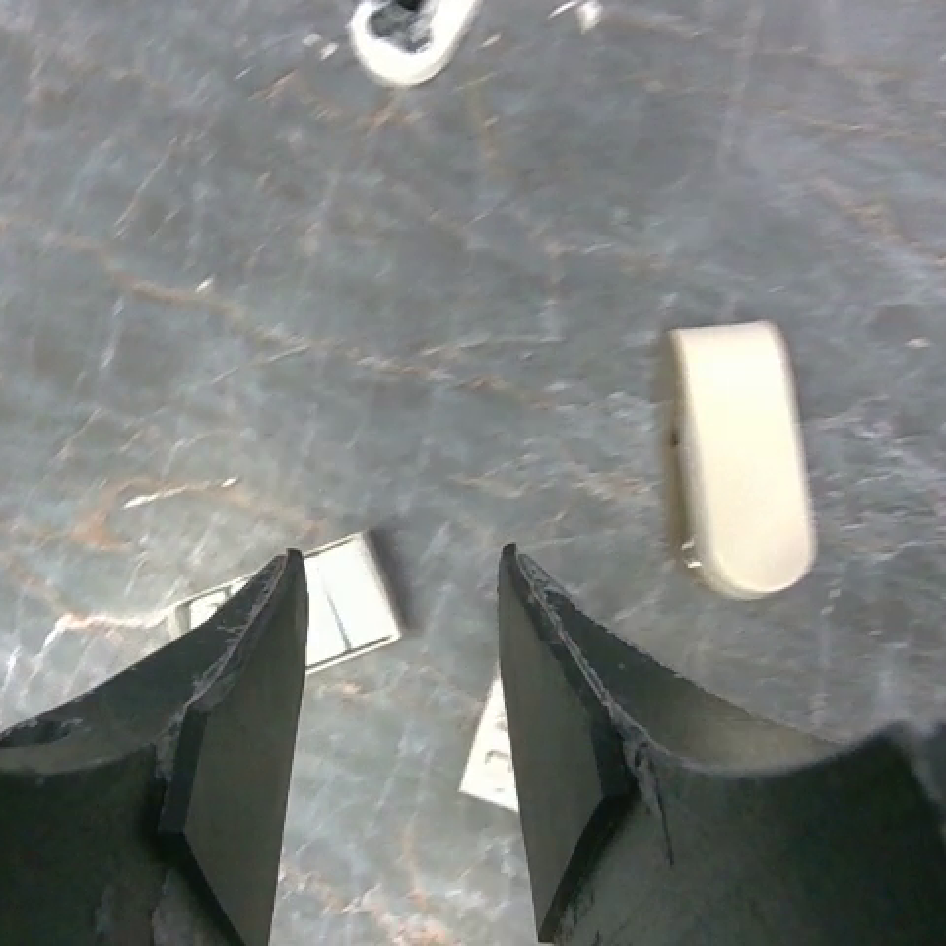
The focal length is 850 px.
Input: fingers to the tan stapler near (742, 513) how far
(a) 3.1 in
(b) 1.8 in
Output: (a) 3.1 in
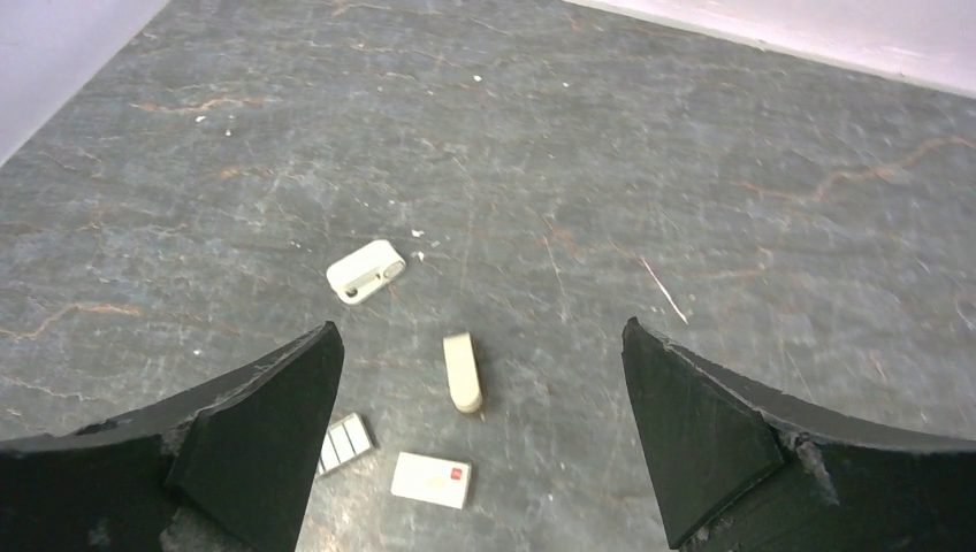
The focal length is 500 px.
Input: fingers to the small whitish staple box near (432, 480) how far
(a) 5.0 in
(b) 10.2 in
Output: (b) 10.2 in
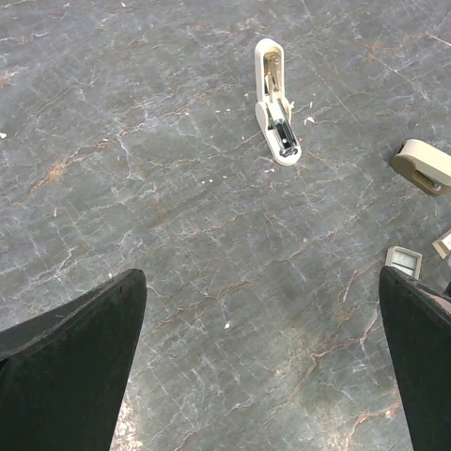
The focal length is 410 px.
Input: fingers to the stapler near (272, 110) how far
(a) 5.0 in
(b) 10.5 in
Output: (b) 10.5 in
